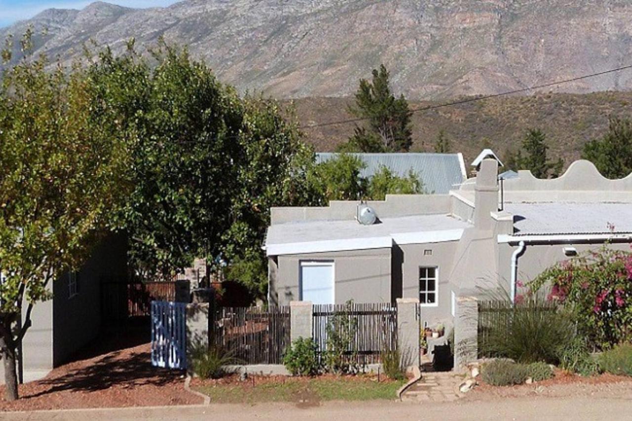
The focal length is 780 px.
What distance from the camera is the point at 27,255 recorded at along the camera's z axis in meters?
11.4

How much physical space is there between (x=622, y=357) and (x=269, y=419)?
626cm

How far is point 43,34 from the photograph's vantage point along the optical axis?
1510 cm

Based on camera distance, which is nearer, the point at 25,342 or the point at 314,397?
the point at 314,397

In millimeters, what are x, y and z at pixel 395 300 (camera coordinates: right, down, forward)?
(1788, 2038, 17516)

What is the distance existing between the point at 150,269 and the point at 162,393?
11075mm

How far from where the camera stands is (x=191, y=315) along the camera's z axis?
46.3ft

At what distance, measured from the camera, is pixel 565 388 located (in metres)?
12.9

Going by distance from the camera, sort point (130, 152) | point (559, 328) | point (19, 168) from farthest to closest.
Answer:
1. point (130, 152)
2. point (559, 328)
3. point (19, 168)

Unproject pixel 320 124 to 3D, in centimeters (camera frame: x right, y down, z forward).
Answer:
(43, -785, 7056)

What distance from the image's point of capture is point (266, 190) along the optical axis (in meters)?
20.0

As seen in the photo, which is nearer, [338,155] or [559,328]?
[559,328]

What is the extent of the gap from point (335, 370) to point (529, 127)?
189 feet

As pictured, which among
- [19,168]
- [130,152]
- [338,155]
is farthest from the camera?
[338,155]

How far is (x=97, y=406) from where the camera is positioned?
12.5 metres

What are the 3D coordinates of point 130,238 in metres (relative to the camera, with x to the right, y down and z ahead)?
(-4.98, 0.76, 20.86)

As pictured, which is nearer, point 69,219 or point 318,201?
point 69,219

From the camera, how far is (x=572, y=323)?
45.8 feet

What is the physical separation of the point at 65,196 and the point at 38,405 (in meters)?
3.46

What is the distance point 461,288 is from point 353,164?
13.6 meters

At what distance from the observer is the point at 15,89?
12.5 metres

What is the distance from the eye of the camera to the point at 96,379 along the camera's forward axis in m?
14.6

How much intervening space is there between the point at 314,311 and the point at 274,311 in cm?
73
